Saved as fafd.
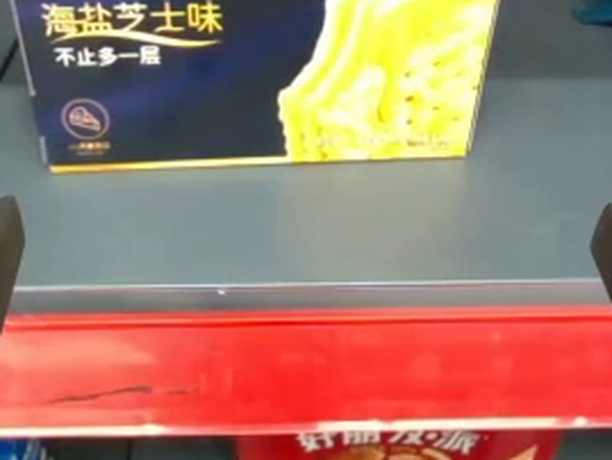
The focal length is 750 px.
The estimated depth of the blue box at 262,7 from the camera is 28.4 cm.
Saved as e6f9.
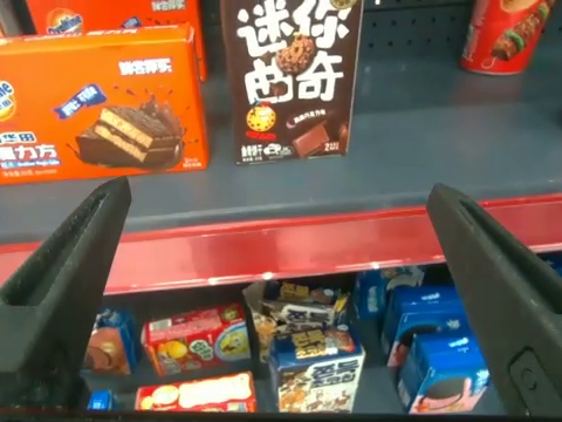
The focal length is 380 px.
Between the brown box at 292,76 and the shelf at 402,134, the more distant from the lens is the shelf.
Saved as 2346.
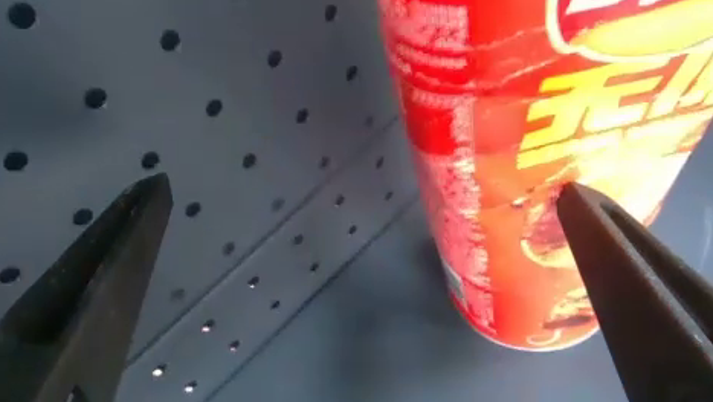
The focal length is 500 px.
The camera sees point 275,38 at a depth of 15.6 cm.
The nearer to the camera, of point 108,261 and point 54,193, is point 108,261.
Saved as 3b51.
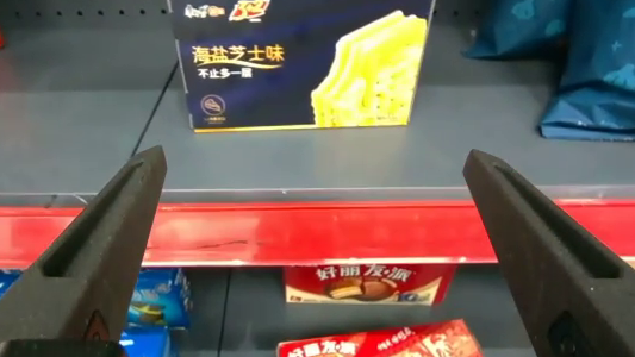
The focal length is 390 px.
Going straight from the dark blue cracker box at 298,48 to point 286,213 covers 12.5 cm.
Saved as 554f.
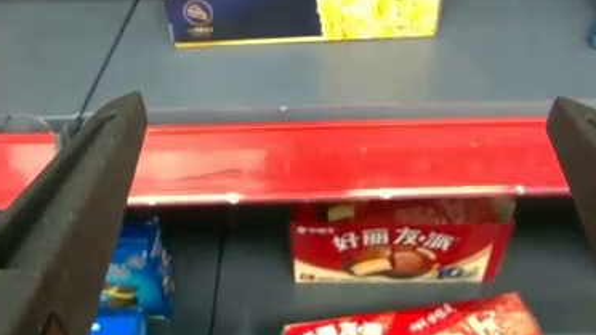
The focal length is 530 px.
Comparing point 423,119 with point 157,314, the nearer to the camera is point 423,119.
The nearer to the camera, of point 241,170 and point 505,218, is point 241,170.
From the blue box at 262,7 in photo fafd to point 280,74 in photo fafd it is 2.9 cm.
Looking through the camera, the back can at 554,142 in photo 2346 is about 11.4 cm away.
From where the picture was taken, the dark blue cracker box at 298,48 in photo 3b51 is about 28.8 cm away.
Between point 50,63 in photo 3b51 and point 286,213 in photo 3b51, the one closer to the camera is point 286,213 in photo 3b51.
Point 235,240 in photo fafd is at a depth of 27.6 cm.
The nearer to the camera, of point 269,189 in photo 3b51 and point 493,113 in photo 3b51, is point 269,189 in photo 3b51.
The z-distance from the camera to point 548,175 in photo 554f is 30.0 cm.
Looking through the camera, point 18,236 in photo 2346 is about 12.9 cm away.
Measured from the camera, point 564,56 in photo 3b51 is 41.1 cm away.
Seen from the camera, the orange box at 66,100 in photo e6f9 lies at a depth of 25.7 cm.
